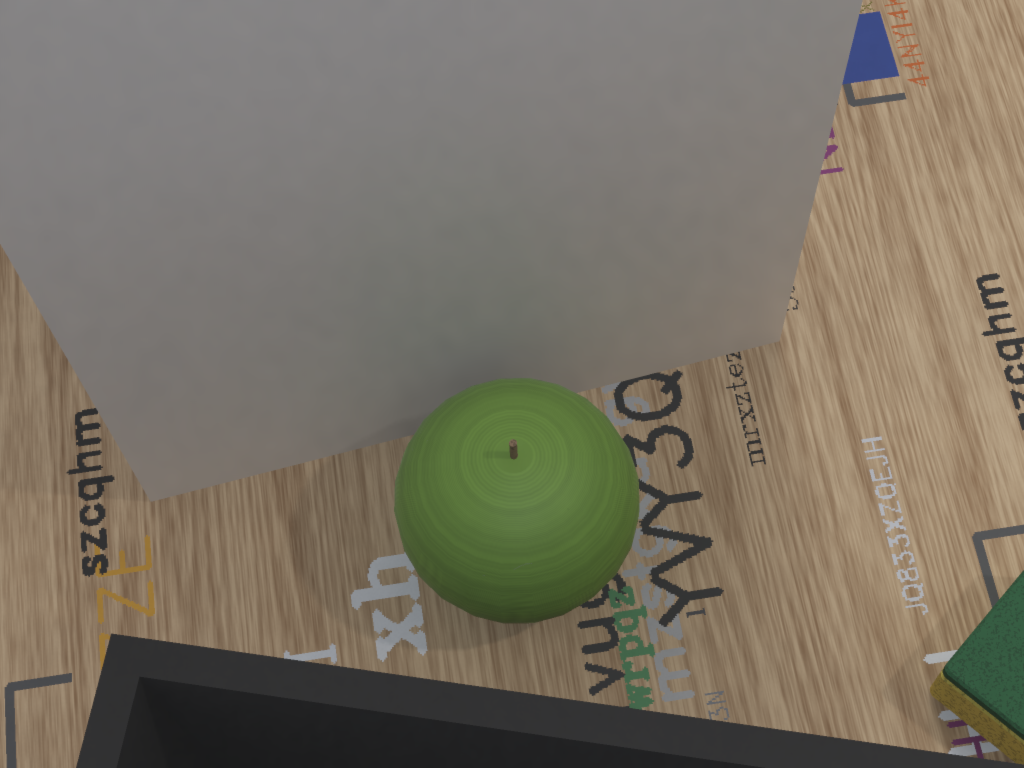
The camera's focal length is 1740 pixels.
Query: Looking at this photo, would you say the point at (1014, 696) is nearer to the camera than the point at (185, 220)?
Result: no
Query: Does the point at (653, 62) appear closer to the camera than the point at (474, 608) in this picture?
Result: yes
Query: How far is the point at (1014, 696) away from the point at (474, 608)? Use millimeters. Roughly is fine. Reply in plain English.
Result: roughly 177 mm
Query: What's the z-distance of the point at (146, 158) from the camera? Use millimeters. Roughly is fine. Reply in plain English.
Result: I'd say 447 mm.
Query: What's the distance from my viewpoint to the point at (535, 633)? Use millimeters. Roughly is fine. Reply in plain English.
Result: Somewhere near 606 mm.
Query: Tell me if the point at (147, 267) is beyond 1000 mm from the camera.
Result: no
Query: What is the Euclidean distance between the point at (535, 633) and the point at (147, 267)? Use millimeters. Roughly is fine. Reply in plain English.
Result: 199 mm
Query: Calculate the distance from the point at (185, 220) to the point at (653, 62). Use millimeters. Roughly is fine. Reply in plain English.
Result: 134 mm
